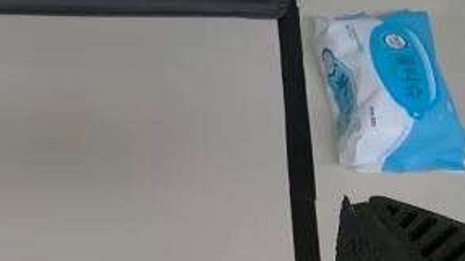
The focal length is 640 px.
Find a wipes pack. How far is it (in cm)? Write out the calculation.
Location: (392, 104)
Endpoints: (375, 18), (408, 170)
Size in pixels = √((408 − 375)² + (170 − 18)²) = 156 px
True size ≈ 11.6 cm
Distance from the camera = focal length × true size / size in pixels = 640 × 11.6 / 156 = 47.6 cm
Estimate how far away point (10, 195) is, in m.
0.467
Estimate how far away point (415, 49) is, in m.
0.461
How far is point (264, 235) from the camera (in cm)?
45.7
